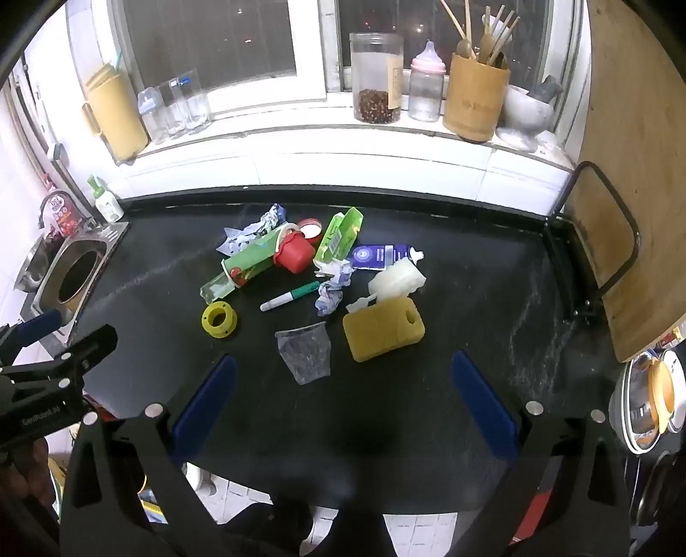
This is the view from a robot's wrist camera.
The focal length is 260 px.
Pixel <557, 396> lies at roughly 28.0 cm from the camera.
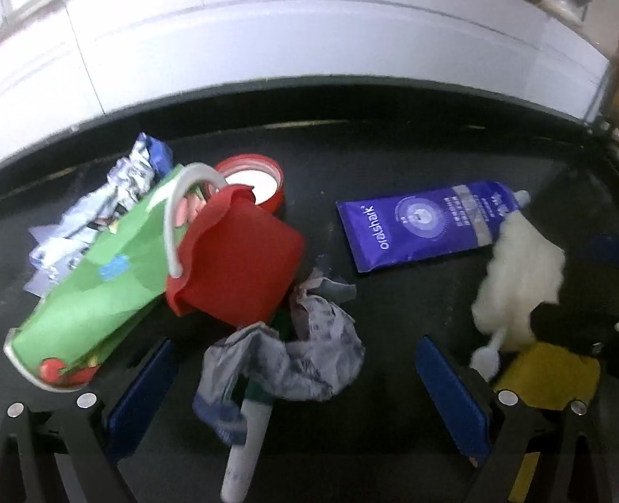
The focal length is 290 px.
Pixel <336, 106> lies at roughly 23.4 cm from the camera.
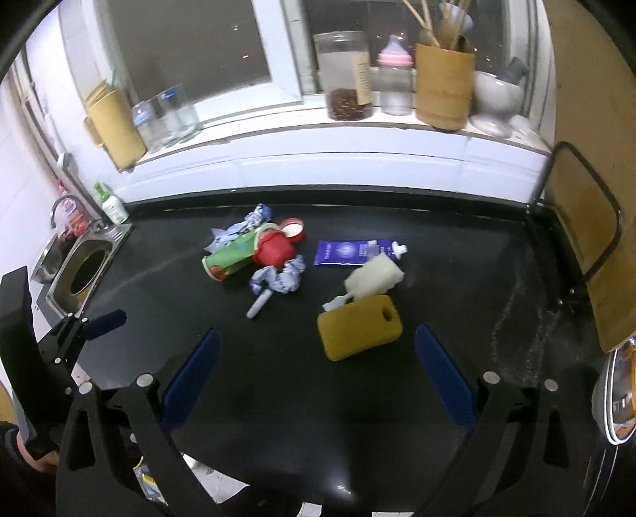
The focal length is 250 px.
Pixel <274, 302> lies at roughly 37.2 cm from the camera.
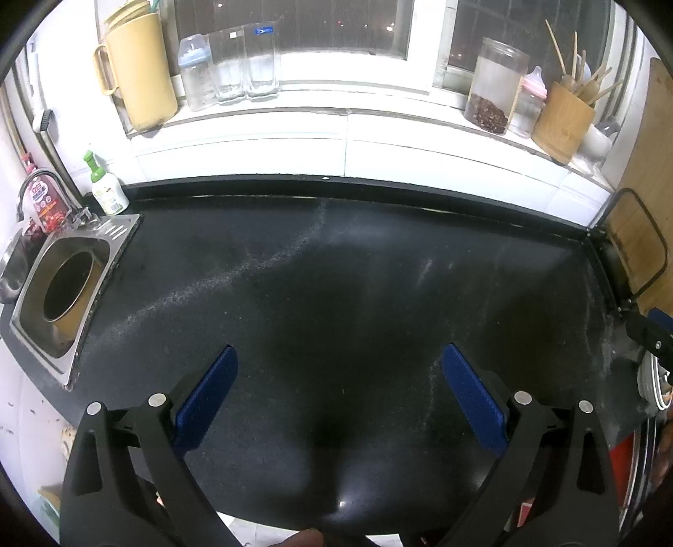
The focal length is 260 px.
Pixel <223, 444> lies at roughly 23.0 cm from the camera.
